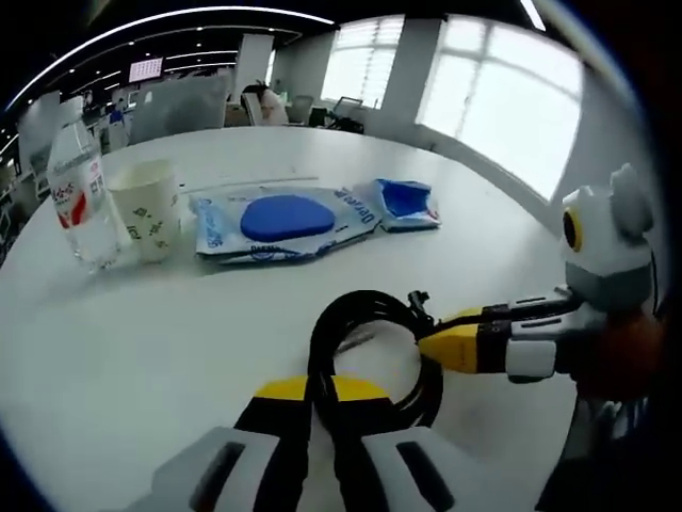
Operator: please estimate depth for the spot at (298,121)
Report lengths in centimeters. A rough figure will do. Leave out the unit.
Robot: 234
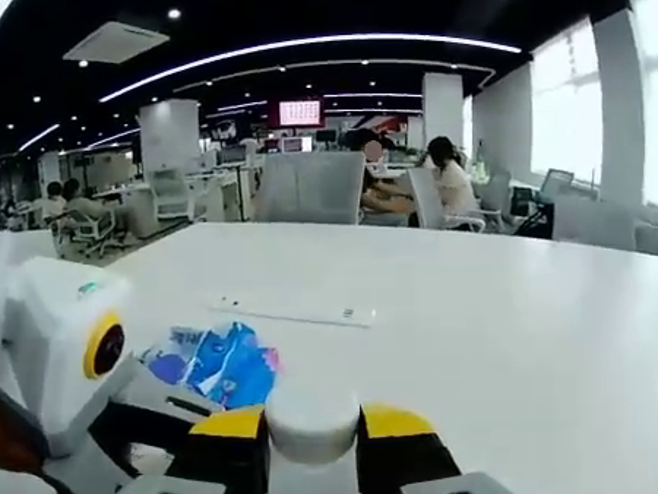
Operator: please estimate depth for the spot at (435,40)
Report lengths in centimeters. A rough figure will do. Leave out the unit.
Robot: 376
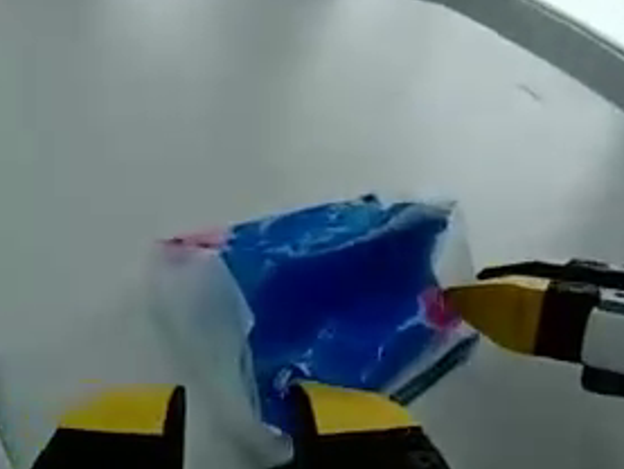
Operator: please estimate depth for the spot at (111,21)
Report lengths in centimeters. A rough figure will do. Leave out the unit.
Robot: 42
